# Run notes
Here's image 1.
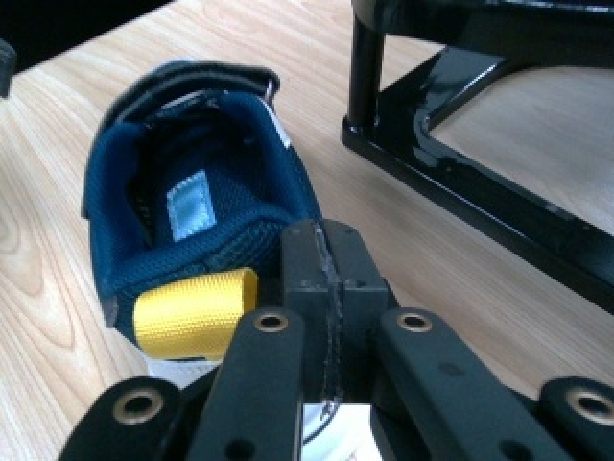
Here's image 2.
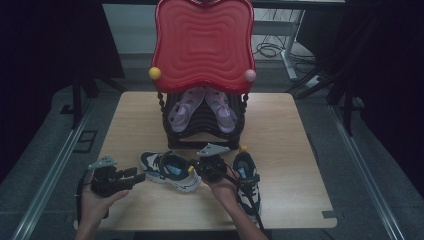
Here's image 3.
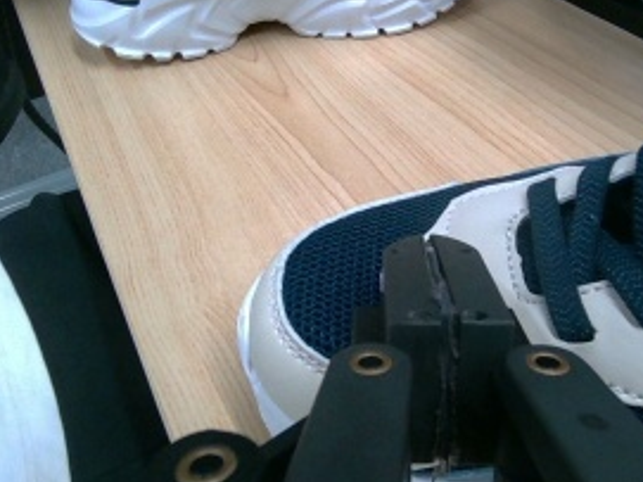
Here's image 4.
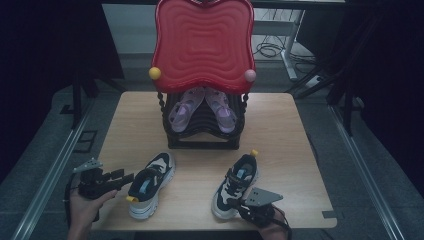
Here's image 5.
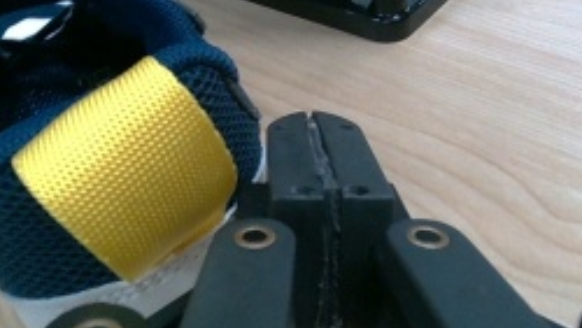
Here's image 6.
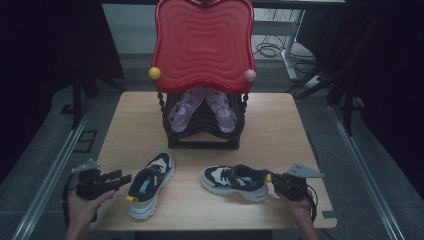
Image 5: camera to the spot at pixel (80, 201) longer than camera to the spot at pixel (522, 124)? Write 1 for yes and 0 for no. 0
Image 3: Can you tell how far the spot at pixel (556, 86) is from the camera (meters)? approx. 0.238 m
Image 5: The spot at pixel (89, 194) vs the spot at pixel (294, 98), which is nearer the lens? the spot at pixel (89, 194)
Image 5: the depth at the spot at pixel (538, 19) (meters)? approx. 0.248 m
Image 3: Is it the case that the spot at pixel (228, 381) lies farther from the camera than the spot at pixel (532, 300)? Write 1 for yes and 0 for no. 1
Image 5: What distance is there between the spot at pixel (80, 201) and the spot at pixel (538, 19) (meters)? approx. 0.234 m
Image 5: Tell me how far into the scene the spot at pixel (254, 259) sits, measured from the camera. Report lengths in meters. approx. 0.068 m
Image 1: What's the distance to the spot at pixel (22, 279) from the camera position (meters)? approx. 0.208 m
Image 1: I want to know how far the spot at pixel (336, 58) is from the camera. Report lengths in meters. approx. 0.313 m
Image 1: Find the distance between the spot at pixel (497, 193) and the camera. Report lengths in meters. approx. 0.212 m
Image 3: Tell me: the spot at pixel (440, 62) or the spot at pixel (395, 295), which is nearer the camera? the spot at pixel (395, 295)
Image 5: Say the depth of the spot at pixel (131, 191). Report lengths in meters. approx. 0.102 m
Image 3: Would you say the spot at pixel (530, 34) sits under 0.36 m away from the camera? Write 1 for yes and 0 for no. 1
